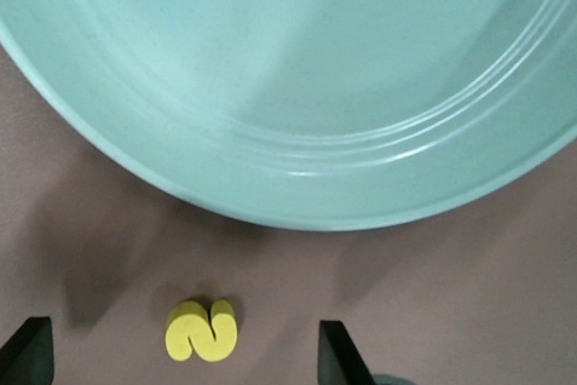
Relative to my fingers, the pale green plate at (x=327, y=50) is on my right.
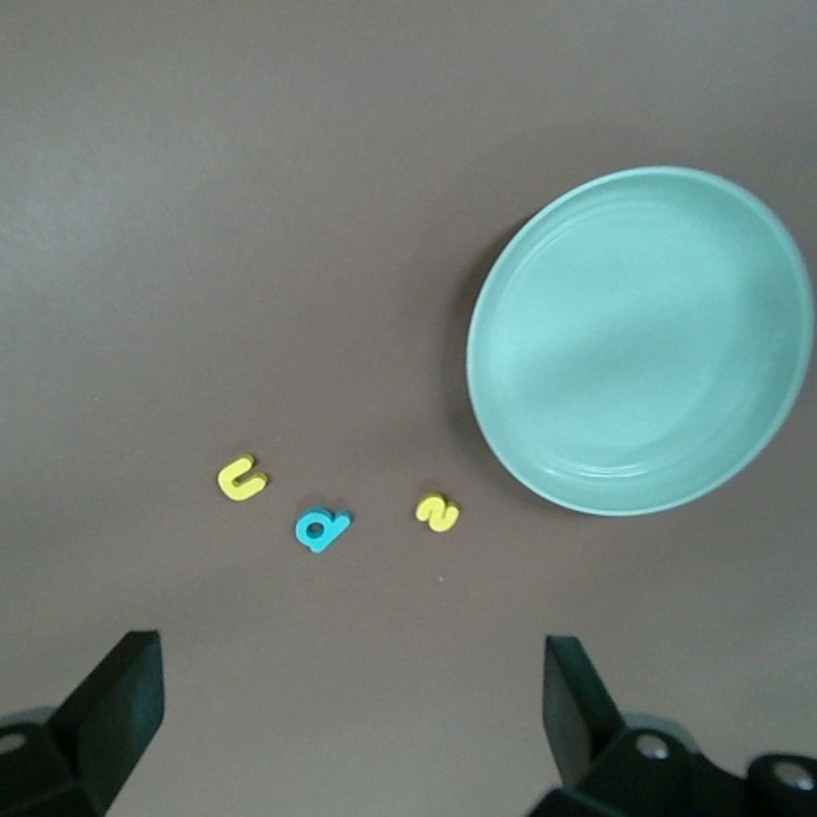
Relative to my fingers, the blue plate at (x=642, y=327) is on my right.
